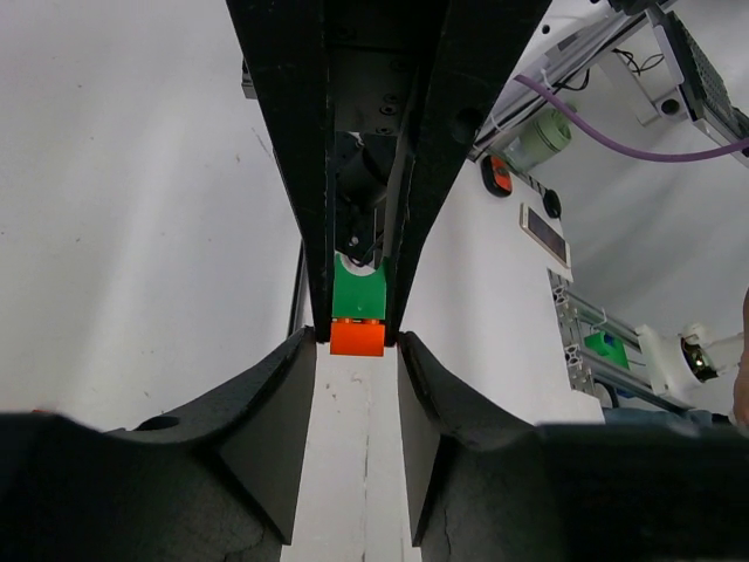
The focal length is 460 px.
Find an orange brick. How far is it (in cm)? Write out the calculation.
Location: (357, 337)
Endpoints: (330, 336), (384, 339)
Apparent size = √((384 - 330)² + (339 - 336)²) = 54 px
True size ≈ 1.6 cm
Distance = focal length × true size / apparent size = 460 × 1.6 / 54 = 13.6 cm
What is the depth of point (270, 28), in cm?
9.1
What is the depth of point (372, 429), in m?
0.47
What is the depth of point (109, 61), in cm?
45.5
